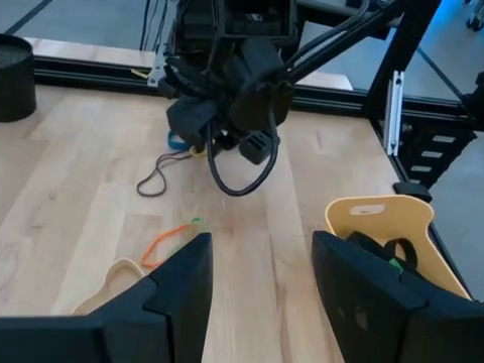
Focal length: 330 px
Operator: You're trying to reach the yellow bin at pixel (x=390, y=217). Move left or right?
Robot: right
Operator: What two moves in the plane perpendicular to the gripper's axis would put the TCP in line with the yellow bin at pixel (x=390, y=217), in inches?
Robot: right: 7.4; down: 4.8
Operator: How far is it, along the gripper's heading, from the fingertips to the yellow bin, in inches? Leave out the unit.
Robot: 10.7
